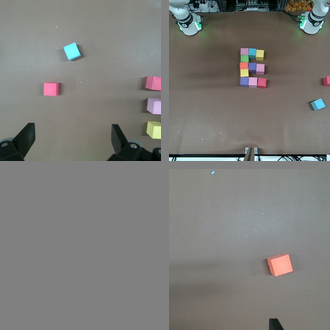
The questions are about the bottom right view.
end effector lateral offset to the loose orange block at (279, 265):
right: 18 cm
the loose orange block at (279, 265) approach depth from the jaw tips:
40 cm
